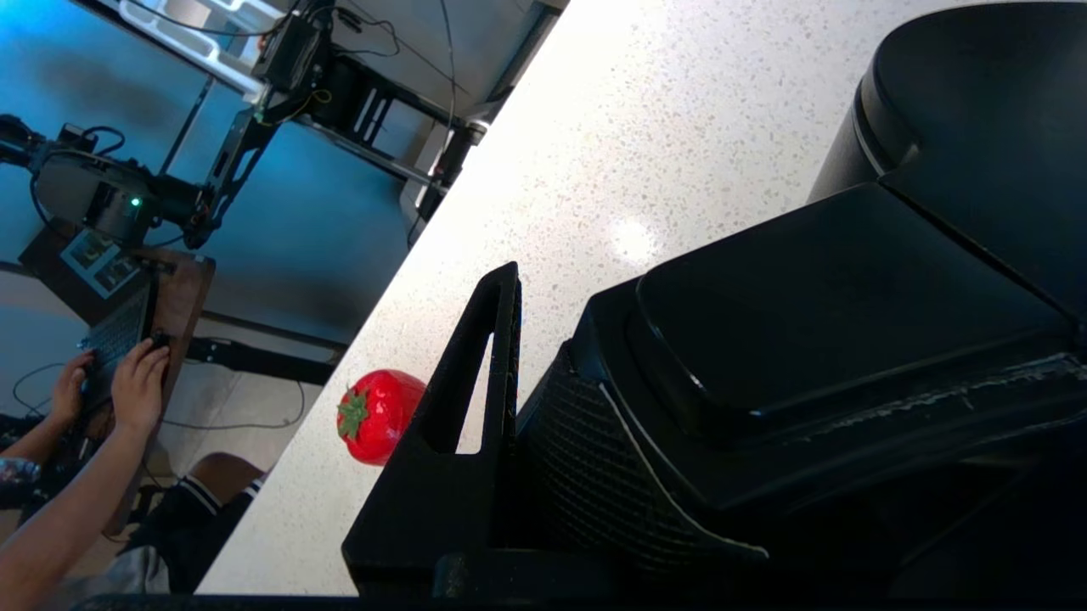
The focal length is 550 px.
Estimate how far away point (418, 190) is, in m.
1.66
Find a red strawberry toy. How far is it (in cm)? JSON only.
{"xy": [379, 417], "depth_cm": 42.1}
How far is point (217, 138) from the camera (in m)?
1.38
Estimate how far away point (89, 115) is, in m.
1.22
